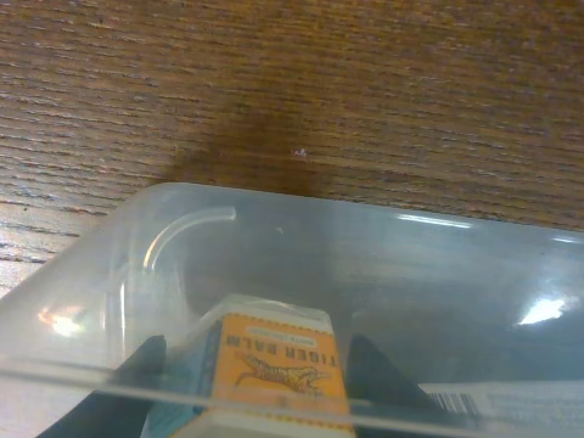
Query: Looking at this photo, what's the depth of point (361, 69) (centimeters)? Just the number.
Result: 9.0
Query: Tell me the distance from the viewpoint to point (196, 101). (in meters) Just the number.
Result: 0.092
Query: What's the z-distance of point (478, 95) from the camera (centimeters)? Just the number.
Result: 9.2
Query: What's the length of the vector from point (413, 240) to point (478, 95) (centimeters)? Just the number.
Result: 3.8
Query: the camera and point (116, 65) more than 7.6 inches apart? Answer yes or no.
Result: no
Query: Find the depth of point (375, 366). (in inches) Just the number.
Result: 3.1
